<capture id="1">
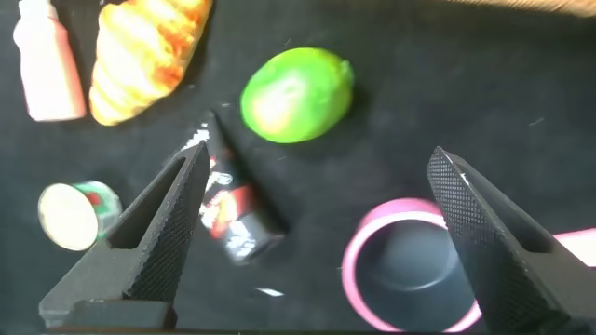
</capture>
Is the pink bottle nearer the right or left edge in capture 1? left
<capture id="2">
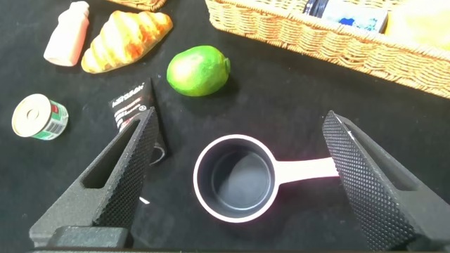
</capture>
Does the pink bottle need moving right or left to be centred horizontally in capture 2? right
